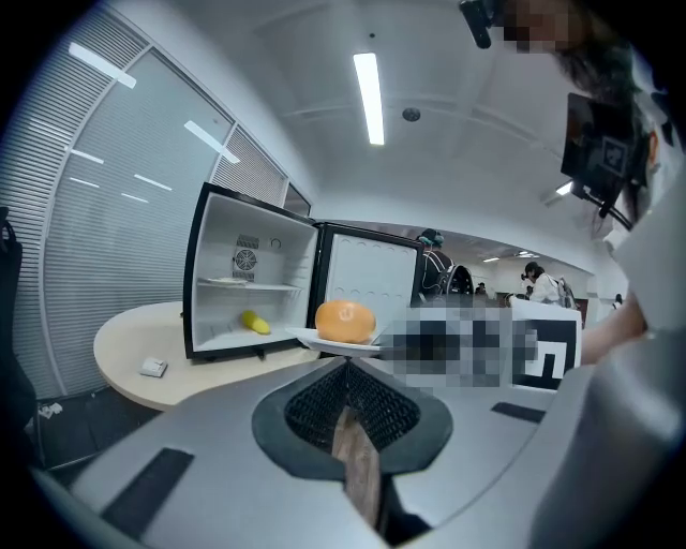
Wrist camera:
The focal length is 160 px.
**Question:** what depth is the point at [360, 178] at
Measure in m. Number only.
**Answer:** 2.69

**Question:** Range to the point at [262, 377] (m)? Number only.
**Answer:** 0.07

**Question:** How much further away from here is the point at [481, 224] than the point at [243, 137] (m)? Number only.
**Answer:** 1.05

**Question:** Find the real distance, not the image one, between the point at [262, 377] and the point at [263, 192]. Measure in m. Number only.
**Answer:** 2.14

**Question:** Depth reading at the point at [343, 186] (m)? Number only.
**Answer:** 2.77

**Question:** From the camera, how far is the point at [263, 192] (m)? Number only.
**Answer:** 1.69

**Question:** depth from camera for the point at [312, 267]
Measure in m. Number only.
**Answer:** 0.58

